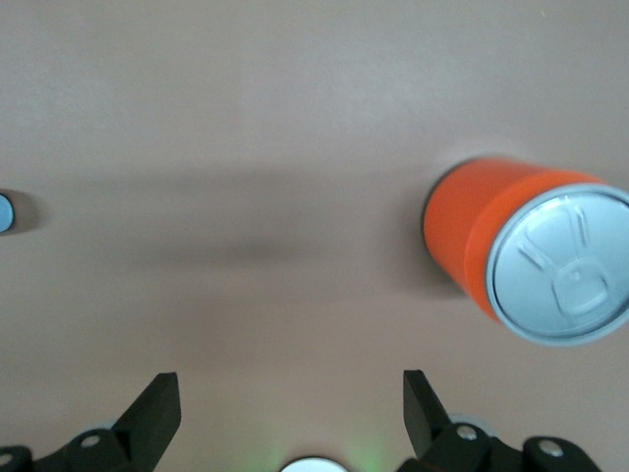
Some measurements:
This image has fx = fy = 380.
1. Quick one: depth of the grey lid located at (560, 266)? In inches, please.
Roughly 14.5 in from the viewpoint.
2. Quick one: depth of the point at (187, 442)? In inches, please.
Roughly 27.0 in from the viewpoint.
3. Quick one: depth of the point at (592, 303)? In inches, please.
Roughly 14.9 in from the viewpoint.
4. Quick one: depth of the point at (571, 451)? In inches, please.
Roughly 3.7 in from the viewpoint.
5. Quick one: depth of the point at (178, 82)? In inches, please.
Roughly 20.1 in from the viewpoint.
